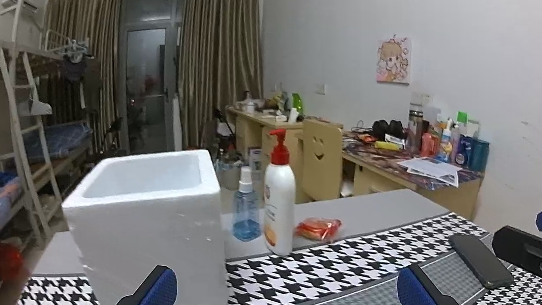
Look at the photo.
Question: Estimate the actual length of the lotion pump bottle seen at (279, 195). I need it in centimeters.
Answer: I make the lotion pump bottle seen at (279, 195) about 19.6 centimeters.

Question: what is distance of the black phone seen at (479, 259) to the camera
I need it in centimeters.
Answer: 37.9 centimeters, roughly.

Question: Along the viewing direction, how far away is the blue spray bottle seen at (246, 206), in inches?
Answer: Roughly 17.5 inches.

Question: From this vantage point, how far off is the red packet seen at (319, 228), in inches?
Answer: About 18.6 inches.

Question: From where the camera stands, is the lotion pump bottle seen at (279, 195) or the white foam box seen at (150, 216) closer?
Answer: The white foam box, by the look of it.

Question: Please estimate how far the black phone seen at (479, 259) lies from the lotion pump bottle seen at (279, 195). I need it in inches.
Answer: 14.9 inches or so.

